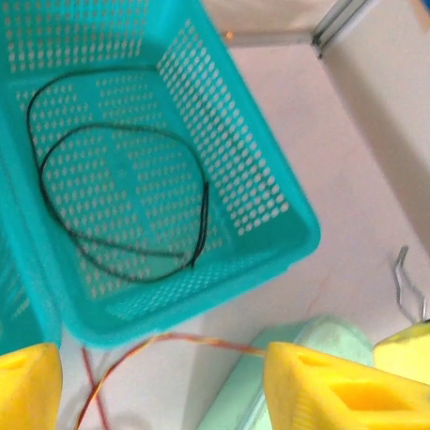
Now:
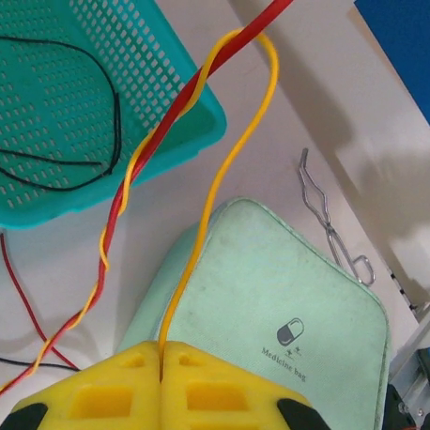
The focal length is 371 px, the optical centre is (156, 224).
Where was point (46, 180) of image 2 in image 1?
[129, 271]
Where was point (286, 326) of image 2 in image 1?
out of view
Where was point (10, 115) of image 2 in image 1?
[103, 202]
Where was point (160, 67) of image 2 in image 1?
[254, 165]
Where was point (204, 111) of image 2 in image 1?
[296, 218]
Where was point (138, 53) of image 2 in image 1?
[234, 147]
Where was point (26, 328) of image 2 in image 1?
[94, 423]
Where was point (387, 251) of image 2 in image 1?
out of view
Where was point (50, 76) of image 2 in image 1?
[144, 163]
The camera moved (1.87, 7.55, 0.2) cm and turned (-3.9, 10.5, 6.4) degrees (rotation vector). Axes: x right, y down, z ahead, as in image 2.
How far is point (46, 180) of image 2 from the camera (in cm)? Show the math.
Same point in image 1: (129, 271)
Lens distortion: small
Without the rotation = (129, 271) rotated by (3.9, -10.5, -6.4) degrees = (64, 253)
Parallax in y = 253 − 180 = 73 px
Pixels from centre = 253 − 224 = 29 px
Depth = (focal length × move down − pixels from centre × move ahead) ÷ parallax = (371 × 7.55 − 29 × 0.2) ÷ 73 = (2801.05 − 5.8) ÷ 73 = 2795.25 ÷ 73 = 38.3 cm
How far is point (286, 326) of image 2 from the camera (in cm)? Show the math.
Same point in image 1: out of view, so can't triangulate
Estimated depth ≈ 36.1 cm
